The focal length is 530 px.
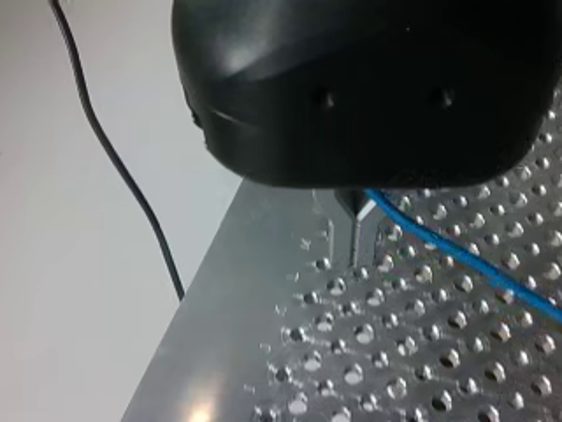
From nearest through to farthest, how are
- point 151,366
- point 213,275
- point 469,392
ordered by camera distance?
point 469,392, point 151,366, point 213,275

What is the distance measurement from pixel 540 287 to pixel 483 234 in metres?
0.038

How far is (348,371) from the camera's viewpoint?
0.797 feet

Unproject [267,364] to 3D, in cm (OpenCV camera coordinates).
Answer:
(-0.6, 7.2, 24.7)

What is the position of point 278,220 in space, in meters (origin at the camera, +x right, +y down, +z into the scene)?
(-0.001, 0.005, 0.295)

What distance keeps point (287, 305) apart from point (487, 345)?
97 mm

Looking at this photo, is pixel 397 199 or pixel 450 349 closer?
pixel 450 349

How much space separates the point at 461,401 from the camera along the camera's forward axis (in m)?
0.229

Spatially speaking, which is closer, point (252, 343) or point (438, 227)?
point (252, 343)

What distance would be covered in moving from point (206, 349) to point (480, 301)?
0.442ft

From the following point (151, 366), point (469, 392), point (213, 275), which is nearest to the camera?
point (469, 392)

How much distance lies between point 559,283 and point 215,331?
0.171 m

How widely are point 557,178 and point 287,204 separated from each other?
154 mm

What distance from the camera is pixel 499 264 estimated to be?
0.873 ft

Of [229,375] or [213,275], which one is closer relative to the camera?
[229,375]

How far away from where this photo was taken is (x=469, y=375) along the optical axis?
23.5cm

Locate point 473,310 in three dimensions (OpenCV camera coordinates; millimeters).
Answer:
(93, 48, 253)

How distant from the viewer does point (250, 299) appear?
268mm

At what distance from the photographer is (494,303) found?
25.4 centimetres

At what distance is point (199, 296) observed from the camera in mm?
272

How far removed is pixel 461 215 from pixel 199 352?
0.154 m

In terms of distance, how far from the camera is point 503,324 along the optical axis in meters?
0.247

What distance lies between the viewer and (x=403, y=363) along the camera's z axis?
24.1 centimetres
